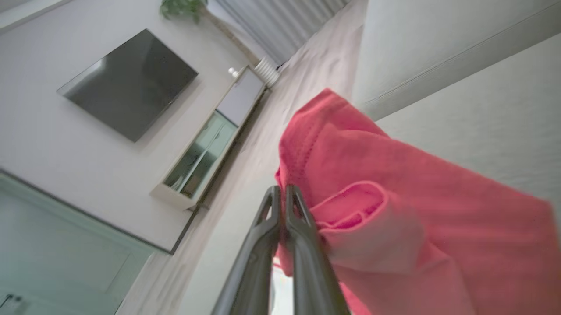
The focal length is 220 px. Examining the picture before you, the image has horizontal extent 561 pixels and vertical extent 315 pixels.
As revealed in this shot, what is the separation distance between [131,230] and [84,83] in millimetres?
1383

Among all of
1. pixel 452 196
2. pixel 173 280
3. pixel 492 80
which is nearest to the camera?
pixel 452 196

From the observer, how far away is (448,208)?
130 millimetres

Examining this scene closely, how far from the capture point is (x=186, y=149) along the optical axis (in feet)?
6.815

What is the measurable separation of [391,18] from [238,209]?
65.0 cm

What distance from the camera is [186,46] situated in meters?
2.721

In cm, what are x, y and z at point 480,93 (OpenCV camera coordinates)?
(22.3, -9.1, 23.2)

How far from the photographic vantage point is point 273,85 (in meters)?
3.176

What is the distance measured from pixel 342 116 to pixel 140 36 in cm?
303.5

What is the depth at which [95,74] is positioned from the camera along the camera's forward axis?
6.320 feet

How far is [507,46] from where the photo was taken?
0.304 meters

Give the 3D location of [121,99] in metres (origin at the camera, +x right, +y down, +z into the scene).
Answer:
(-1.515, -0.714, 2.012)

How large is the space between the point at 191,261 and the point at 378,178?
180.7cm

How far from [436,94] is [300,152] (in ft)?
0.935

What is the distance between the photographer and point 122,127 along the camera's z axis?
196.1 centimetres

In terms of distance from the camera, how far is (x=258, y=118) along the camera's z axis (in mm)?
2683

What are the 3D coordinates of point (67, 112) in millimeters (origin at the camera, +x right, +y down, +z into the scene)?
(-1851, -541, 1796)

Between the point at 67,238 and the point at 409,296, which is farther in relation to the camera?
the point at 67,238

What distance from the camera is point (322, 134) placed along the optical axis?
0.402 ft

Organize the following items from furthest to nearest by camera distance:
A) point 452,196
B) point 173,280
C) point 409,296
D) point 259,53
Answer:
point 259,53 → point 173,280 → point 452,196 → point 409,296

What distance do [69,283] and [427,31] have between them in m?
2.937

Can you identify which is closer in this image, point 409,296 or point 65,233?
point 409,296
